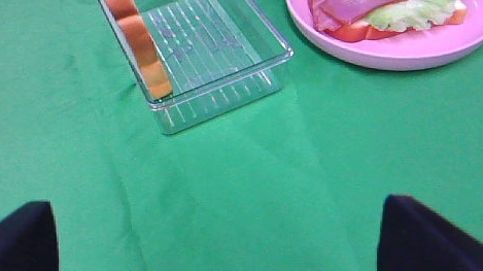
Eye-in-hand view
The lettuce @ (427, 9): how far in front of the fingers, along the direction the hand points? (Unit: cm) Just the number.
38.1

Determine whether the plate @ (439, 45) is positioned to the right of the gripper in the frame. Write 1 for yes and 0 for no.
1

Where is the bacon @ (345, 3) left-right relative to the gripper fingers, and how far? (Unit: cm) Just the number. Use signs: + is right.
13.0

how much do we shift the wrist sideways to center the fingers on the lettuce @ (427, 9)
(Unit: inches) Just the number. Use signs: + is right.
8.1

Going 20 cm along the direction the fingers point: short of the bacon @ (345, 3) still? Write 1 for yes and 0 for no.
1

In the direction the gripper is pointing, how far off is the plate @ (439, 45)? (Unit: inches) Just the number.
14.4

